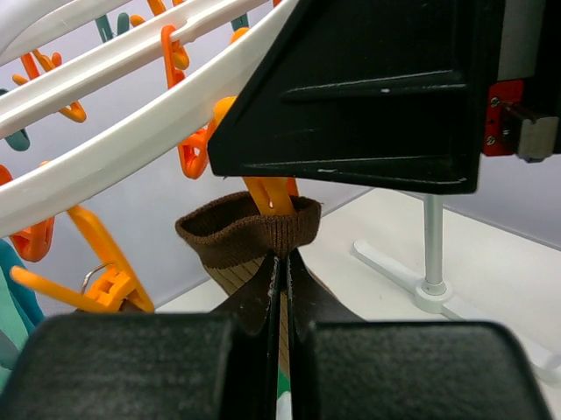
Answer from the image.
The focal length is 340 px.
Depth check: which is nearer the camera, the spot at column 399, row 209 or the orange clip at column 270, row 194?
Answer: It's the orange clip at column 270, row 194.
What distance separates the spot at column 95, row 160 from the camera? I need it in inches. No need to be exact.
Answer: Somewhere near 4 in.
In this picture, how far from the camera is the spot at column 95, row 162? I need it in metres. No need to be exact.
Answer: It's about 0.11 m away.
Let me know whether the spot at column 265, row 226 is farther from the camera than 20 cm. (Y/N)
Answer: N
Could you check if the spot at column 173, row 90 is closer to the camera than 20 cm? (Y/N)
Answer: Y
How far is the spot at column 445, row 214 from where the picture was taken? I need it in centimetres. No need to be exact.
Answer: 74 cm from the camera.
